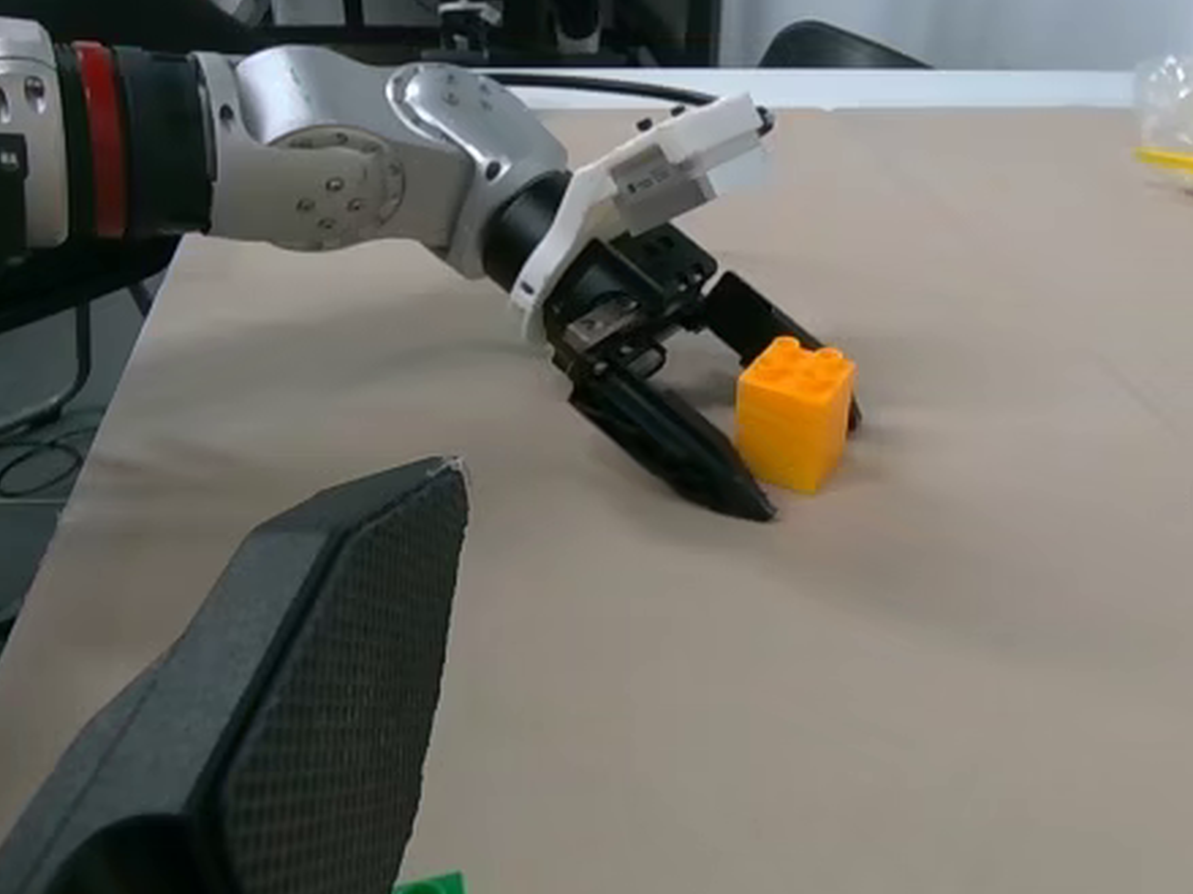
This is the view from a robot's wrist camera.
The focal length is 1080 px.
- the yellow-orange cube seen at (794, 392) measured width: 3.6 cm
